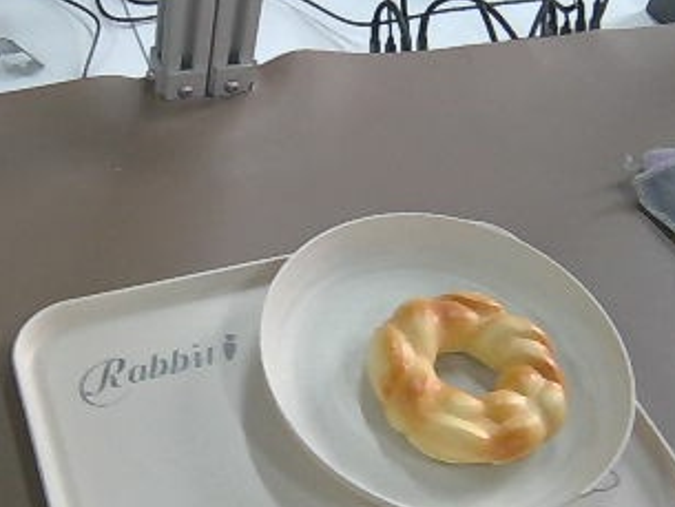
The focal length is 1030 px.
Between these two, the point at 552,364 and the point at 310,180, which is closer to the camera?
the point at 552,364

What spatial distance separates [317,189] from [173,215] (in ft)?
0.310

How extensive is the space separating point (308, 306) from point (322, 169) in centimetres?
12.8

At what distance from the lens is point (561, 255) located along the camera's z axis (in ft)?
2.117

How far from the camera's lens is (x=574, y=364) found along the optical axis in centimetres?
57.5

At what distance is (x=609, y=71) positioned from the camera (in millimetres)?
794

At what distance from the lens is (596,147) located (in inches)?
28.62

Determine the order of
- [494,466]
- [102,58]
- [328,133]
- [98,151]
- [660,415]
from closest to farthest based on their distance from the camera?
[494,466]
[660,415]
[98,151]
[328,133]
[102,58]

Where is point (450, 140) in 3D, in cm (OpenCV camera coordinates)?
(7.6, -7.6, 70.3)

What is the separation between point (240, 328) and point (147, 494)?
112 millimetres

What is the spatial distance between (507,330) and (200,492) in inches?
7.23

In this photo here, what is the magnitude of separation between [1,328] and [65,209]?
9.4 centimetres

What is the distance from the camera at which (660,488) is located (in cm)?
53.5

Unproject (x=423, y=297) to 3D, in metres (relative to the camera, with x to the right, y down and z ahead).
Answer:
(0.049, 0.025, 0.593)

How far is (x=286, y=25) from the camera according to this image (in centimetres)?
94.6

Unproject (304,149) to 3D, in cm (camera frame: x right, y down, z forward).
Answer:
(-2.2, -6.8, 67.1)

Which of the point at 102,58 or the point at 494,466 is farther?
the point at 102,58

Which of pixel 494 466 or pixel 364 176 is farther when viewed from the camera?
pixel 364 176

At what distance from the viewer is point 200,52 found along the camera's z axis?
659 millimetres

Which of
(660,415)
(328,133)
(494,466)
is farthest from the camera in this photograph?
(328,133)

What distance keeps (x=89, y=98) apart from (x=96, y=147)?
0.153 ft

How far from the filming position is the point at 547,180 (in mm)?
693

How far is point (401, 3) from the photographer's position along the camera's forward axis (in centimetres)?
94.8
